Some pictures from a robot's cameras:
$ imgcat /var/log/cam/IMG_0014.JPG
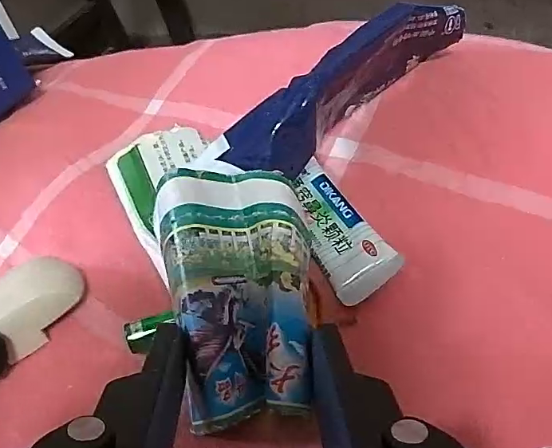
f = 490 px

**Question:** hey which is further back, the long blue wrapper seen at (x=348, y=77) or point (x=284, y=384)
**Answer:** the long blue wrapper seen at (x=348, y=77)

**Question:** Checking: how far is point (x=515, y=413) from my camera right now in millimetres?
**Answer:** 107 mm

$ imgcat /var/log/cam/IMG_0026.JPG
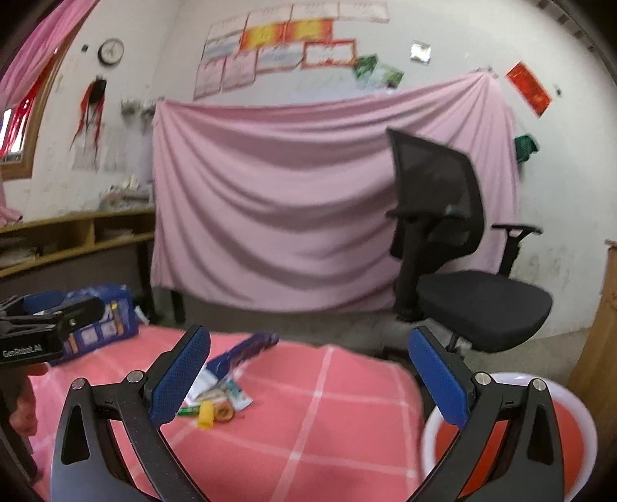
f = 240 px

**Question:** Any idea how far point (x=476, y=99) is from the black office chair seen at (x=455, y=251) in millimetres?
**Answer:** 804 mm

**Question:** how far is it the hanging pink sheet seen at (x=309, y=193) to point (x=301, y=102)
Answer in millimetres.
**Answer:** 475 mm

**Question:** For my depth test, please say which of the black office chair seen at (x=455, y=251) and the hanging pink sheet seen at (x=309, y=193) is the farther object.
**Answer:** the hanging pink sheet

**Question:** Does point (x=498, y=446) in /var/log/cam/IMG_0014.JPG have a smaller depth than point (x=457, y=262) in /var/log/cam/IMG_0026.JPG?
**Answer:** yes

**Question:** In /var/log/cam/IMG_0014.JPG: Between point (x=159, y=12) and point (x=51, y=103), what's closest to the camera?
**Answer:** point (x=51, y=103)

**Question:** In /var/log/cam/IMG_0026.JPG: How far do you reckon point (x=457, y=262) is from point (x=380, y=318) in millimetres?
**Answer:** 460 mm

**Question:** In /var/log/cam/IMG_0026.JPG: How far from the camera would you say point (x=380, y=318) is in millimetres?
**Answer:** 1094 mm

